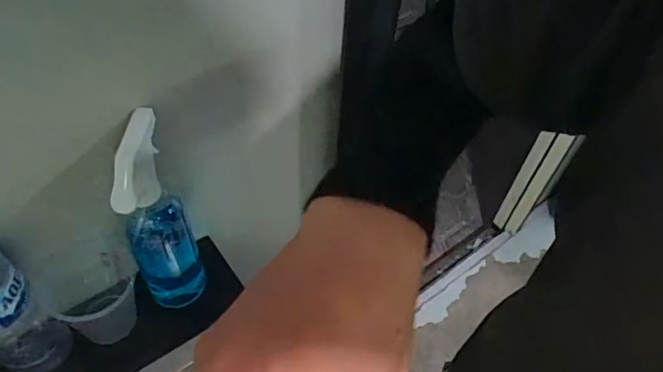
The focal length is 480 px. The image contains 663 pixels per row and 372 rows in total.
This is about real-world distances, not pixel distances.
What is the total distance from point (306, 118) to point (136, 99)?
0.645 ft

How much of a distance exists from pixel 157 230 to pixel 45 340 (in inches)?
6.94

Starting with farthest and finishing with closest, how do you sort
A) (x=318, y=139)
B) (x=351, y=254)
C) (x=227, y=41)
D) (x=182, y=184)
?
(x=318, y=139) > (x=182, y=184) > (x=227, y=41) > (x=351, y=254)

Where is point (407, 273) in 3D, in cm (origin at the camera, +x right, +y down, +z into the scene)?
(3.1, 3.6, 20.1)

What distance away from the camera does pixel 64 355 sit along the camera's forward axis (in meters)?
0.506

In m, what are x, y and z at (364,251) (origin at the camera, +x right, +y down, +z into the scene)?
(0.014, 0.028, 0.206)

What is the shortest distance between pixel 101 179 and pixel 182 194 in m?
0.120

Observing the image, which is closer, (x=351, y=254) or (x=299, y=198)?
(x=351, y=254)

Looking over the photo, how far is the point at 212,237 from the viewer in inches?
24.24

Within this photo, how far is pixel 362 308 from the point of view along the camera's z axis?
0.604ft

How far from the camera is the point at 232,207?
612mm

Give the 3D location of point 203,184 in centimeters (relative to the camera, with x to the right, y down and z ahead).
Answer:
(-15.2, -0.2, 57.8)

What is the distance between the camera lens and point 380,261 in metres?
0.203

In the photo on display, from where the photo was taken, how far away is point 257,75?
49.0 centimetres

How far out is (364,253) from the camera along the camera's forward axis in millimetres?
205

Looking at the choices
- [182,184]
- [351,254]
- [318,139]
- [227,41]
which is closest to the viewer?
[351,254]

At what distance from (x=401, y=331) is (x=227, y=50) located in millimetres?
331

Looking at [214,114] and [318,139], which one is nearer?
[214,114]

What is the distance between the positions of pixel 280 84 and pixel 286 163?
12.7 cm

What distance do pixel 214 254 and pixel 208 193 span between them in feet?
0.287

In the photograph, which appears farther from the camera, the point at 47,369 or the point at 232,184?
the point at 232,184

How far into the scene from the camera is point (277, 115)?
559mm

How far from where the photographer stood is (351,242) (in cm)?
20.7
